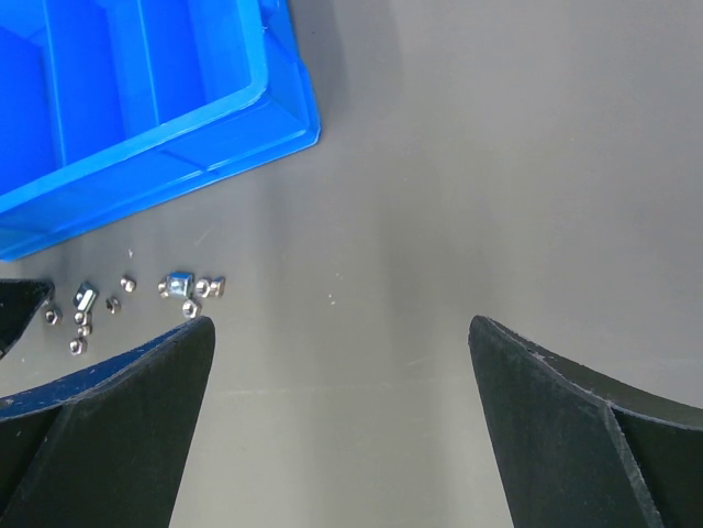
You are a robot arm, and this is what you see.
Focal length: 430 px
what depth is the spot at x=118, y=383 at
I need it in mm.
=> 89mm.
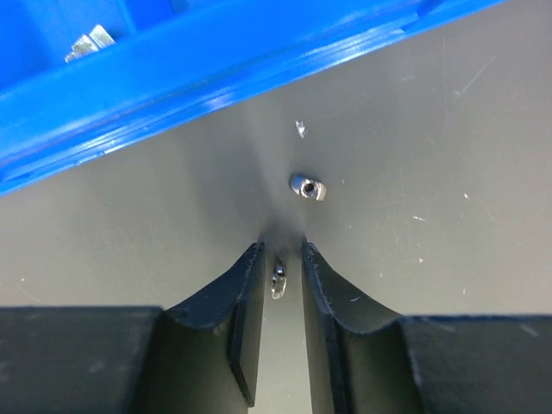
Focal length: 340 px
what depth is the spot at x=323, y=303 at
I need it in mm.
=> 82mm.
